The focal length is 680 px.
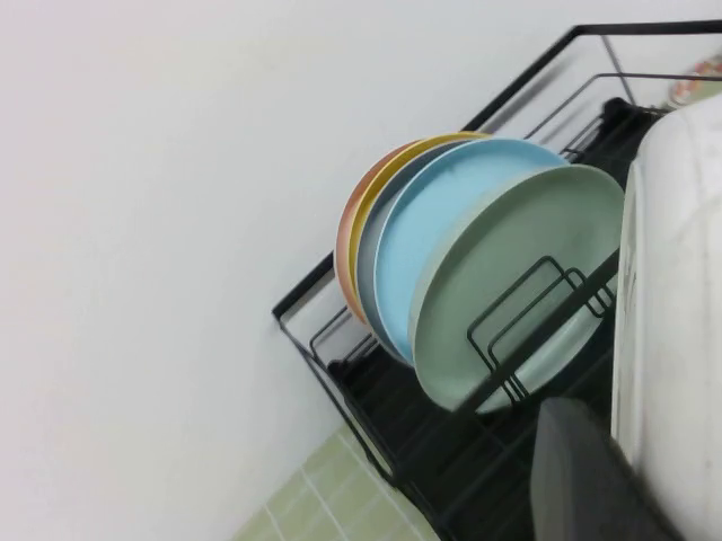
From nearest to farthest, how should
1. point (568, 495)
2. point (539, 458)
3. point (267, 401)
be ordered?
point (568, 495) → point (539, 458) → point (267, 401)

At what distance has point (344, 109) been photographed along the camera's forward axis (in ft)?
2.149

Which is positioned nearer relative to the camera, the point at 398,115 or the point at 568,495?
the point at 568,495

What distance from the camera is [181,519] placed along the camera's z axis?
27.63 inches

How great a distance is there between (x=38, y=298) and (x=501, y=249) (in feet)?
1.291

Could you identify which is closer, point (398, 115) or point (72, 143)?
point (72, 143)

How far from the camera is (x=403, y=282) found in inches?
19.73

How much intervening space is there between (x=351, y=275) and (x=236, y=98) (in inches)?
8.00

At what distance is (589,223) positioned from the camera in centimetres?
50.2

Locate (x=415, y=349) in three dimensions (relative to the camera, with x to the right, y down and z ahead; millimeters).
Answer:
(40, 48, 466)

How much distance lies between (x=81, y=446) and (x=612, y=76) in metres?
0.669

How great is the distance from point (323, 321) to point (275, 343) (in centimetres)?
5.5

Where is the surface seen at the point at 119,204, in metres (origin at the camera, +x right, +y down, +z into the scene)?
(-0.208, -0.065, 0.597)

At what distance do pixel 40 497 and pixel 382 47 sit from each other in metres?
0.532

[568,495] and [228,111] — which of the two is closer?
[568,495]

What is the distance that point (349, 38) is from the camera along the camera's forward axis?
0.638m

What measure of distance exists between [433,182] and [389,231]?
1.92 inches

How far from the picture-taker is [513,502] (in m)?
0.469

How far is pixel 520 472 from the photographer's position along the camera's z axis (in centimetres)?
49.5

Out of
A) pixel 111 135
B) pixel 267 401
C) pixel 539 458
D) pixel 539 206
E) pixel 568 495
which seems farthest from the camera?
pixel 267 401

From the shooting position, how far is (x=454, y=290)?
486mm

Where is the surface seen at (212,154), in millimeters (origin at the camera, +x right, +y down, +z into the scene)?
(-131, -113, 617)

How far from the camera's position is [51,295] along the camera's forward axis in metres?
0.596
